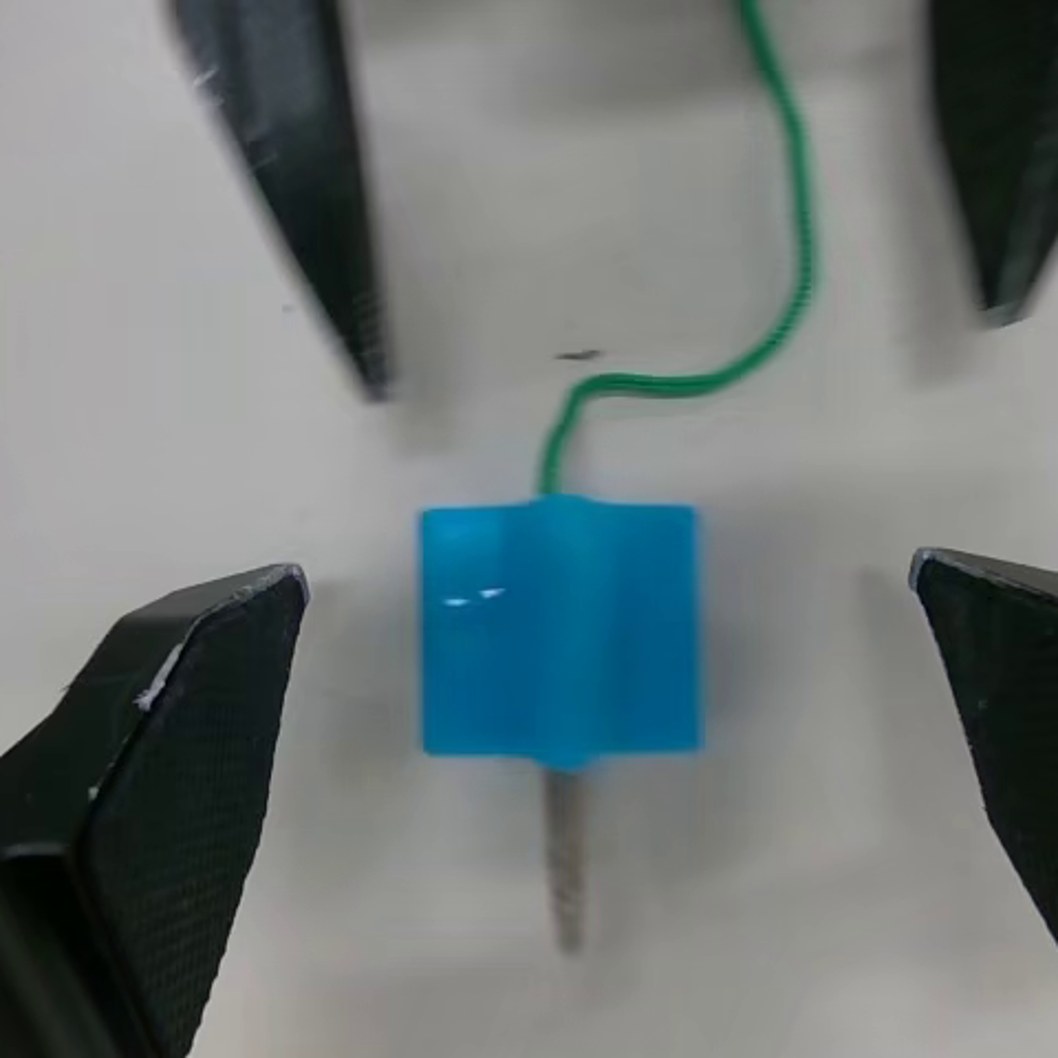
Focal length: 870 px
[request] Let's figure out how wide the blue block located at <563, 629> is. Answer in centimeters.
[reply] 3.3 centimeters
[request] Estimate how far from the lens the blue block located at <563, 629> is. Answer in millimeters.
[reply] 97 millimeters
